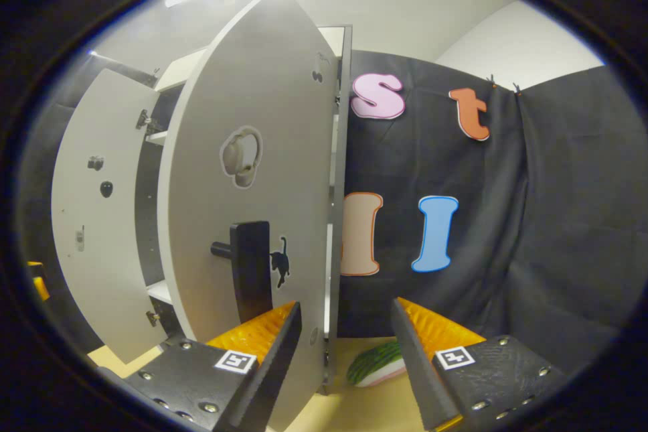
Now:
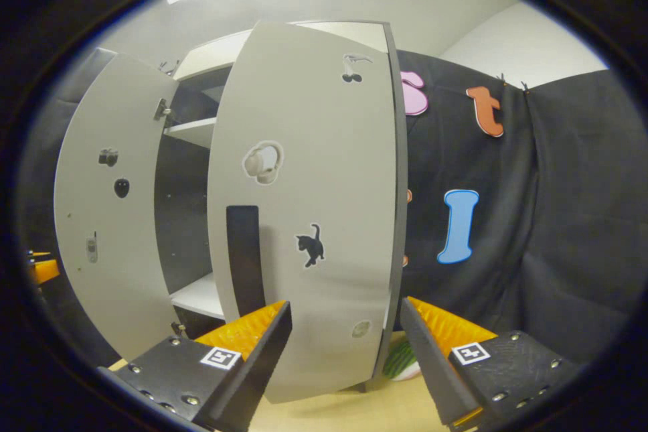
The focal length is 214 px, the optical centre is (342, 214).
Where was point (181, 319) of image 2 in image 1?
[155, 309]
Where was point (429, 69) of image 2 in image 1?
[410, 72]
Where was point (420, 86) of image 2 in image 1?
[397, 88]
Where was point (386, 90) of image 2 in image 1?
[330, 91]
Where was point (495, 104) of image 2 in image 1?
[480, 107]
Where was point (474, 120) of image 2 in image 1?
[456, 124]
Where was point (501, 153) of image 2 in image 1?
[486, 157]
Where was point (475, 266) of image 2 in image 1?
[454, 275]
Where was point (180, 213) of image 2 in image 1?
hidden
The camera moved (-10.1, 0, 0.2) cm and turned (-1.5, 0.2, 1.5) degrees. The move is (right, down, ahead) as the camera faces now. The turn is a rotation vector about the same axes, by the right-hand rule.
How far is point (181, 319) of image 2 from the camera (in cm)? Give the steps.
Match in image 1: (155, 309)
Lens distortion: too large to triangulate
Depth by eye: about 36.1 cm
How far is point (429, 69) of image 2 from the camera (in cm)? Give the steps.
Match in image 1: (410, 72)
Lens distortion: too large to triangulate
Depth by eye: about 62.1 cm
